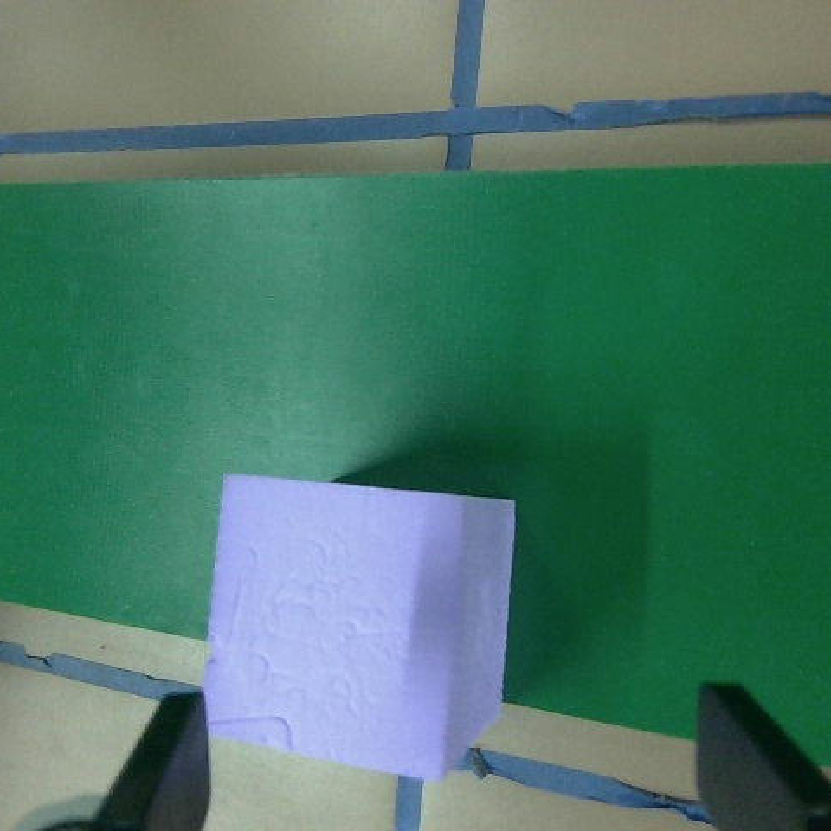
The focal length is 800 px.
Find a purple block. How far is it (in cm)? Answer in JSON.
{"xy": [359, 643], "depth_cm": 17.6}
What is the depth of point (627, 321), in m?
0.215
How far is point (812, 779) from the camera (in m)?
0.113
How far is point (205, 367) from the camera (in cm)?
25.9
